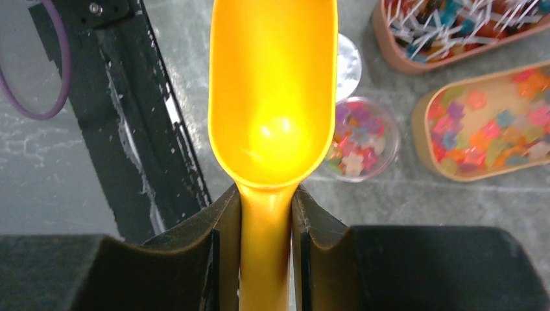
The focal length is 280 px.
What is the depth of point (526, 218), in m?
0.332
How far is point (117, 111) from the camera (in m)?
0.330
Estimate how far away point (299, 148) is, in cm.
14.3
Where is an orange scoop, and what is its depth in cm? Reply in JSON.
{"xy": [272, 97], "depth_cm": 15.0}
